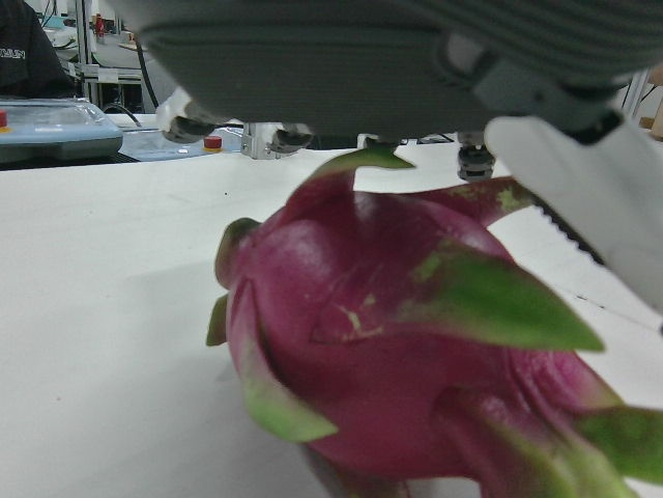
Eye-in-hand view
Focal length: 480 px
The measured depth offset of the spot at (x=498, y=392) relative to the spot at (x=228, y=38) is twenty-six millimetres.
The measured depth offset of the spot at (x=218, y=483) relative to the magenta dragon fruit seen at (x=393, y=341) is fifty-eight millimetres.
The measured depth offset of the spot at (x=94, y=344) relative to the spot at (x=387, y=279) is one hundred sixteen millimetres.
